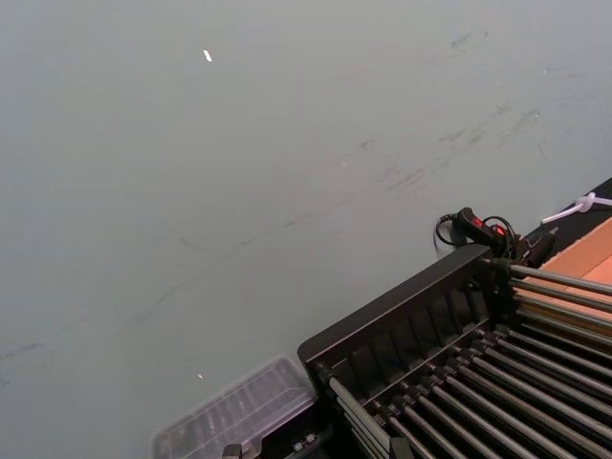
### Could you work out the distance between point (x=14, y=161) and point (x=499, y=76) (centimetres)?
54.3

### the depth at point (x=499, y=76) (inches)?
19.0

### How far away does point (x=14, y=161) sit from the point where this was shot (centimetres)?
32.9

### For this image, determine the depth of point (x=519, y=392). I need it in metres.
0.324

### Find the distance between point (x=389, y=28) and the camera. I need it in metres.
0.409

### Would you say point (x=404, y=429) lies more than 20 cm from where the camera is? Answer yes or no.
Yes.

